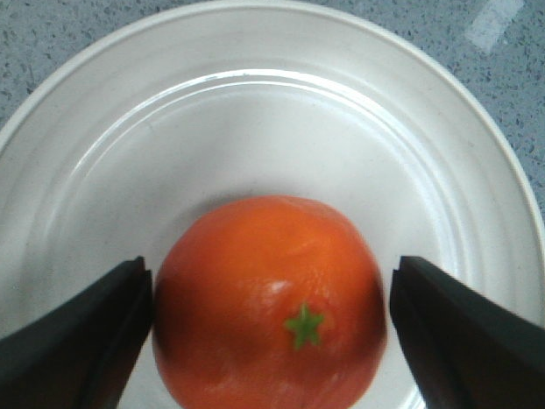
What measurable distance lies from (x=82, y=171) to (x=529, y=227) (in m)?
0.164

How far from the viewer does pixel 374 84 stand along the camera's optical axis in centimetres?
16.5

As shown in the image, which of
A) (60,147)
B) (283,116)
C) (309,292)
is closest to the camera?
(309,292)

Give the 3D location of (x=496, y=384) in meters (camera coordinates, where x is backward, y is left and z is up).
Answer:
(-0.073, -0.037, -0.030)

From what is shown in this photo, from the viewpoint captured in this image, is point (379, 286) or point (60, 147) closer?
point (379, 286)

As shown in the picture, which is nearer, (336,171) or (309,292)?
(309,292)

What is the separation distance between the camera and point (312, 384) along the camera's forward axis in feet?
0.325

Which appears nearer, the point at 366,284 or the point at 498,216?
the point at 366,284

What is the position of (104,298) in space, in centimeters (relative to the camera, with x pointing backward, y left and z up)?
(-8.7, 3.4, -1.9)

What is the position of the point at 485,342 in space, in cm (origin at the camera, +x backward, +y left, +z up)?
(-7.5, -3.6, -2.3)

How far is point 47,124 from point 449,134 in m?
0.142

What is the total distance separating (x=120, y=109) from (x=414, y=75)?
108mm

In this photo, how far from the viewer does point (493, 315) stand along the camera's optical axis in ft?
0.261

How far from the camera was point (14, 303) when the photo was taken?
145 millimetres

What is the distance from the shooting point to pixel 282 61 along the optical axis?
160mm

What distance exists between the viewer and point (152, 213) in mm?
157

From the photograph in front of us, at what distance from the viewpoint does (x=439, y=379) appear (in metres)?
0.091

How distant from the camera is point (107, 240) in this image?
0.153 metres

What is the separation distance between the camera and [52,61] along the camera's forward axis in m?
0.159

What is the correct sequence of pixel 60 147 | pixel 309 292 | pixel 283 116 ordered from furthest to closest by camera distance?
pixel 283 116 → pixel 60 147 → pixel 309 292

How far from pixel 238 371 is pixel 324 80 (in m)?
0.112

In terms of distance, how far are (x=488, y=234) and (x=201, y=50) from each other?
0.127 metres

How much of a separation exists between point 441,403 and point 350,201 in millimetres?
89
